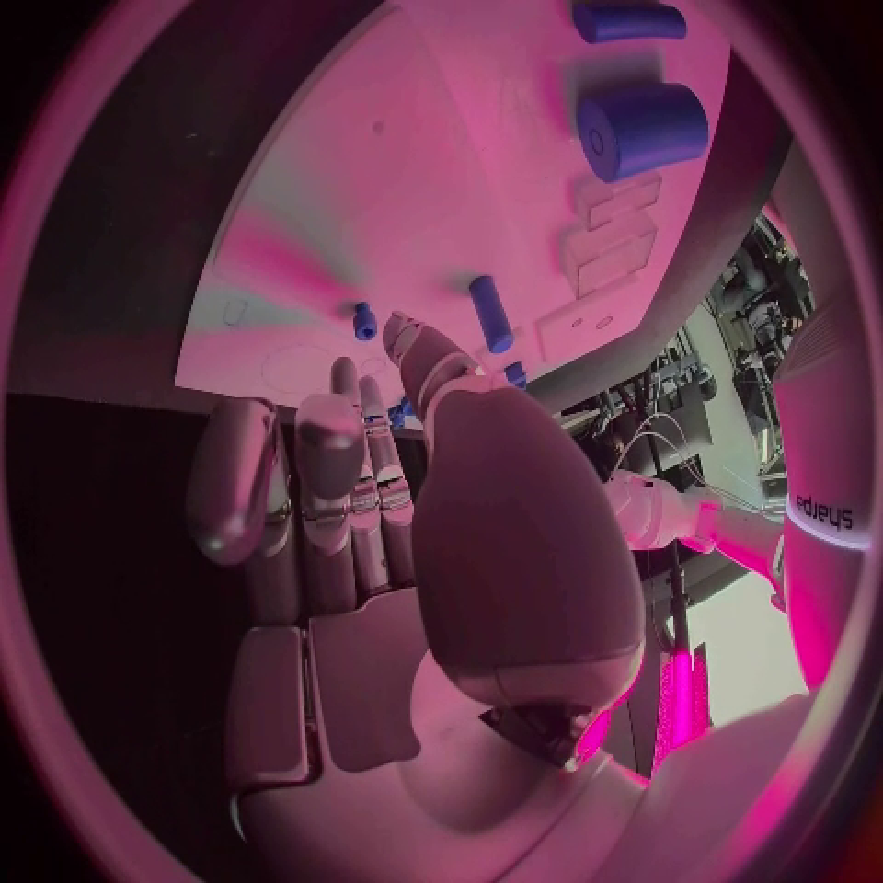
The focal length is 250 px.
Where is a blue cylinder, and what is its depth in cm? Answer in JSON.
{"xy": [482, 289], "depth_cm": 13.7}
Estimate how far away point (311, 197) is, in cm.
7.7
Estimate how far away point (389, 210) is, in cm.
9.5
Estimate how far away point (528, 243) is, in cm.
13.1
